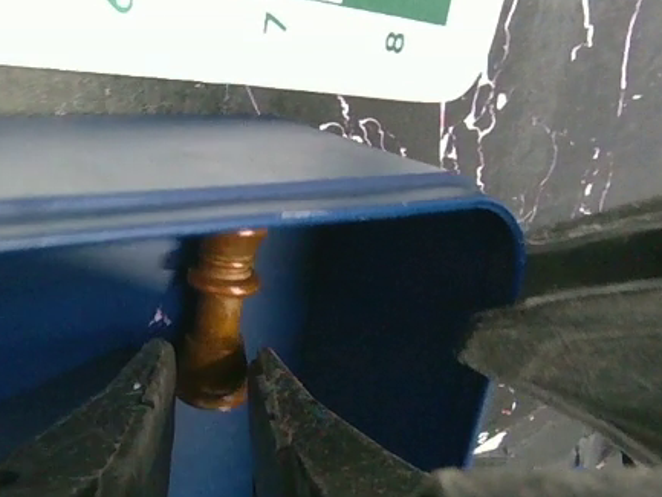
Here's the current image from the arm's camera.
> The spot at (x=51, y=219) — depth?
7.0cm.
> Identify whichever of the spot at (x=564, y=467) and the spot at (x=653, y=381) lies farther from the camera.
The spot at (x=564, y=467).
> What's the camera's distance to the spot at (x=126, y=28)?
12.2cm.
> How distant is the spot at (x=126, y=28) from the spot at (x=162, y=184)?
5.3cm.
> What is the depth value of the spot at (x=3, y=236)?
6.4cm.
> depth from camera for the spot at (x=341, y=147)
12.8cm.
